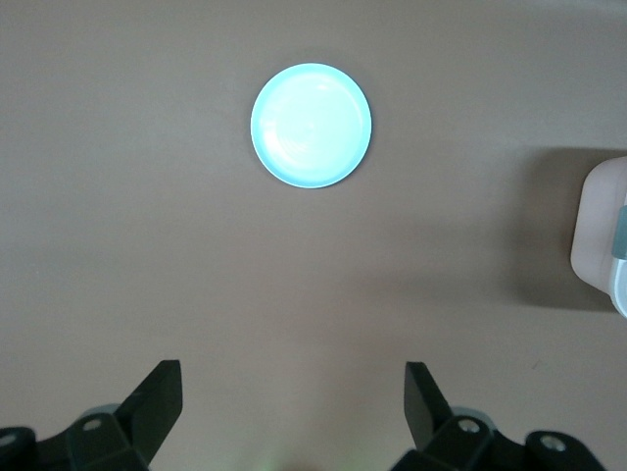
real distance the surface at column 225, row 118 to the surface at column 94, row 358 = 49.5 centimetres
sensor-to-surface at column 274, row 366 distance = 67.1 centimetres
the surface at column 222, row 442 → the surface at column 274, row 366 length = 18.5 centimetres
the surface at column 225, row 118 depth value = 60.5 centimetres
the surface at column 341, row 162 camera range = 60.0 centimetres
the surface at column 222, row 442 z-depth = 70.3 centimetres
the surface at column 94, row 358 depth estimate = 68.9 centimetres
